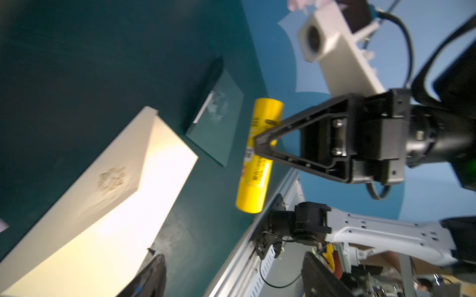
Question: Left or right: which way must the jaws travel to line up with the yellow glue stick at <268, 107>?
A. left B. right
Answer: B. right

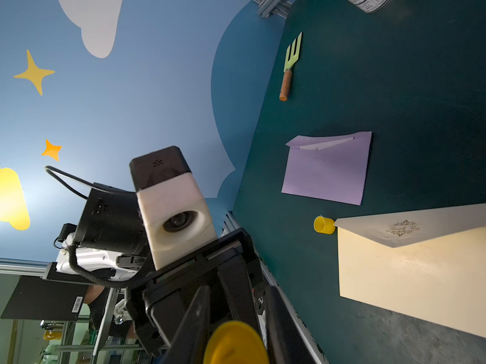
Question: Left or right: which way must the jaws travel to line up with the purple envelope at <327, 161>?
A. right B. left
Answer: A. right

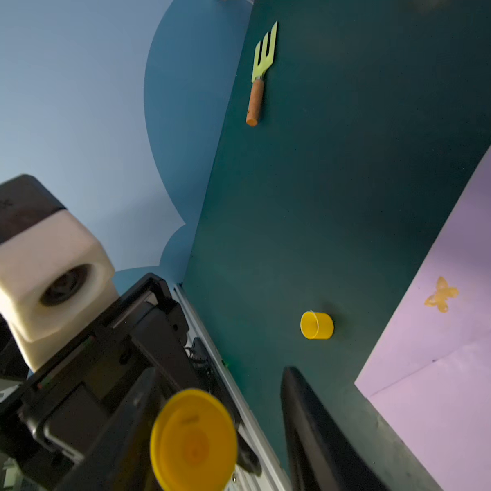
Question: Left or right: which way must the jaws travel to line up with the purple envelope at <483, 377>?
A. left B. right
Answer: B. right

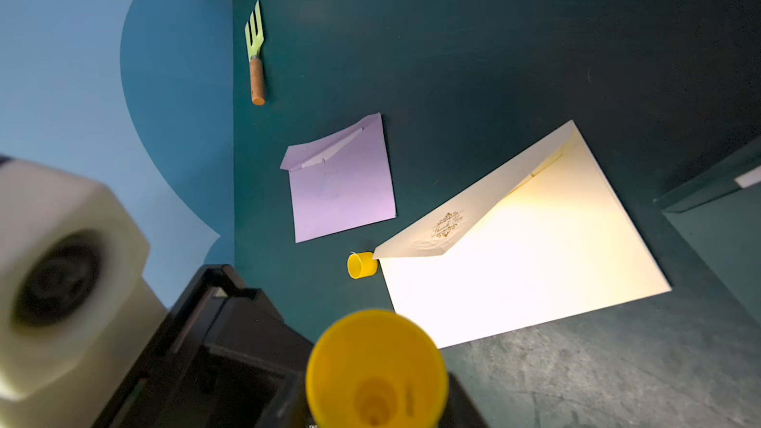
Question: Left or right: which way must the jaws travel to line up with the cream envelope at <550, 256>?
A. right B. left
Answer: A. right

